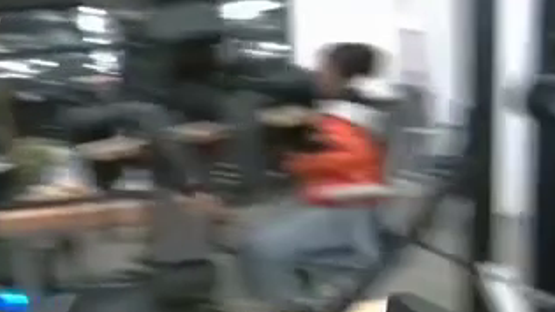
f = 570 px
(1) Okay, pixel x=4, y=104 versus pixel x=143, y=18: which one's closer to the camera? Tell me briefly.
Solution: Pretty sure it's pixel x=143, y=18.
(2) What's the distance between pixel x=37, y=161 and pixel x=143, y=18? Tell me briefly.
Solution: roughly 6.3 ft
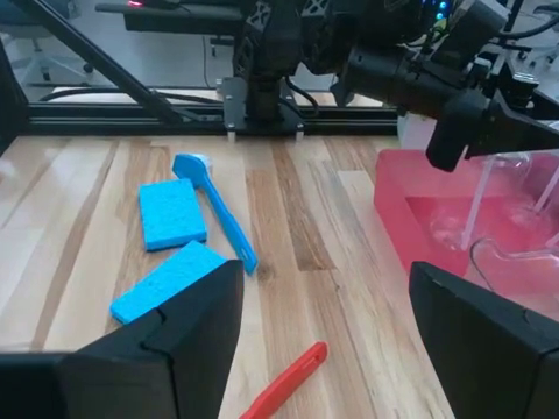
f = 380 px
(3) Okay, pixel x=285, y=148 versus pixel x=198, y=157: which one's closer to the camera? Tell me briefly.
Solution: Pretty sure it's pixel x=198, y=157.
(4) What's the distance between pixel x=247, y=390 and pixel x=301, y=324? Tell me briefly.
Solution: roughly 0.2 ft
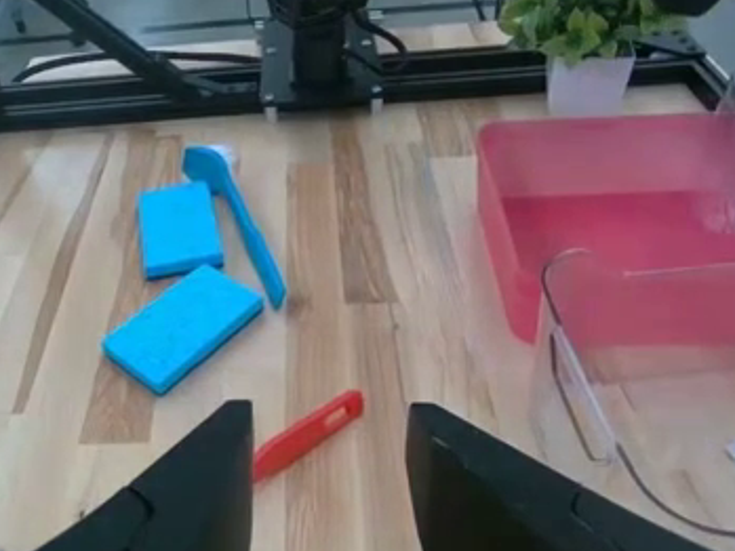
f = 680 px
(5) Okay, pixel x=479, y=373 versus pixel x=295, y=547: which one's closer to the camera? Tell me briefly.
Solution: Pretty sure it's pixel x=295, y=547.
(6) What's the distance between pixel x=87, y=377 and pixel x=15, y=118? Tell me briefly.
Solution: roughly 1.2 ft
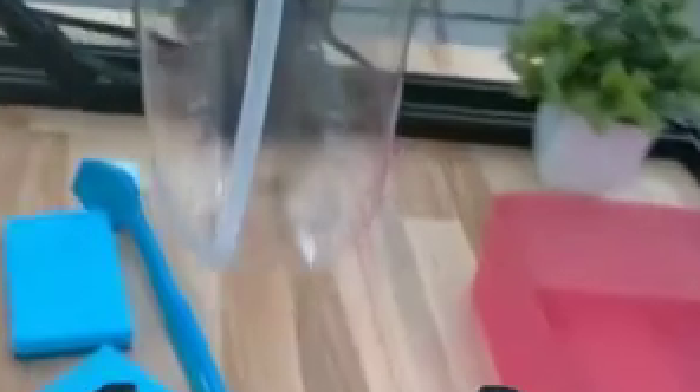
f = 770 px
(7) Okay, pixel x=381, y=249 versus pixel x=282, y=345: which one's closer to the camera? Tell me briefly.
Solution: Pretty sure it's pixel x=282, y=345.
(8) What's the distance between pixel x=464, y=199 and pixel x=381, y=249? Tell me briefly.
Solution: roughly 0.3 ft
